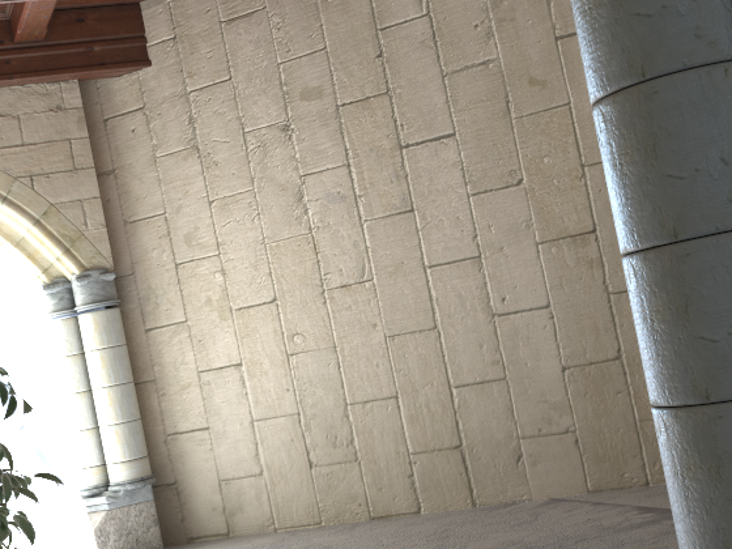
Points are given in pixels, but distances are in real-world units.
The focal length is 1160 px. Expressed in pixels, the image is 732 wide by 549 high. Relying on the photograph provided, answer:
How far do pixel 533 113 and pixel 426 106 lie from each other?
1.95 feet

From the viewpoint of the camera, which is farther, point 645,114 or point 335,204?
point 335,204

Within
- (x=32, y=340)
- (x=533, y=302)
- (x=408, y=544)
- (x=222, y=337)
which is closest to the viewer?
(x=408, y=544)

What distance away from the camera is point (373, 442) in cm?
664

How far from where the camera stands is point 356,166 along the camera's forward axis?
21.8 feet

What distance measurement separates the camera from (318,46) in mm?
6729

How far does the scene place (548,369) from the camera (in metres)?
6.28

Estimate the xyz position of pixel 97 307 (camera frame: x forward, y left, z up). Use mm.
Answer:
(6921, 1628, -199)

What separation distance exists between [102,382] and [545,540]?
2986mm

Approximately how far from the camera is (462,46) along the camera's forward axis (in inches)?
253

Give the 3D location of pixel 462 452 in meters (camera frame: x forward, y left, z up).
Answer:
(6.45, -0.53, -0.99)

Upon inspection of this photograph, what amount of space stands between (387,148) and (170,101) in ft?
4.73

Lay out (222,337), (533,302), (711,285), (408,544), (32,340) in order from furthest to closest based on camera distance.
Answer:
(32,340), (222,337), (533,302), (408,544), (711,285)

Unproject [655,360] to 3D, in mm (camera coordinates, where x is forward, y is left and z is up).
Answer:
(1734, -422, -127)

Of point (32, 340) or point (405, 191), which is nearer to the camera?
point (405, 191)

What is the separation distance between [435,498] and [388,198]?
1.71 m

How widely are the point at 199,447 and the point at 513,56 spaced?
294 centimetres

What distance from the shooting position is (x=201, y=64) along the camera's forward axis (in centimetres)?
700

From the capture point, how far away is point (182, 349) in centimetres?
707

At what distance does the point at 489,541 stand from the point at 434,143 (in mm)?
2275

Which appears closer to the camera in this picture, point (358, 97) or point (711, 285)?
point (711, 285)

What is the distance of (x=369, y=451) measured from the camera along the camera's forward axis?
665 cm

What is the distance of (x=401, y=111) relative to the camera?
21.5 ft
